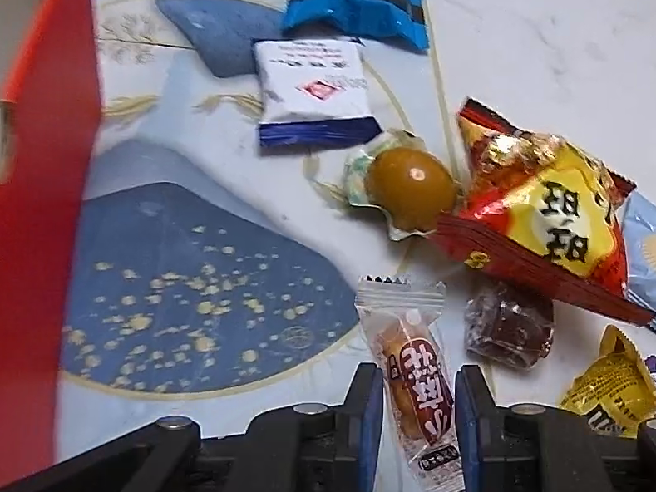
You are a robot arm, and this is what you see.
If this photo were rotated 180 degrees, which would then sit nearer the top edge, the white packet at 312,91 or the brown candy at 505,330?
the brown candy

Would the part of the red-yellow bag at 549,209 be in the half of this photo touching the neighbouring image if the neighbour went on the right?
yes

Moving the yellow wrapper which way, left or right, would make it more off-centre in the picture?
right

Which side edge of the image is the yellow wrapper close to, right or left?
right

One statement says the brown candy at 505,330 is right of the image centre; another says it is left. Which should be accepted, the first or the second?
the first

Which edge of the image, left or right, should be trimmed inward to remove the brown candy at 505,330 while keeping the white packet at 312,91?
right

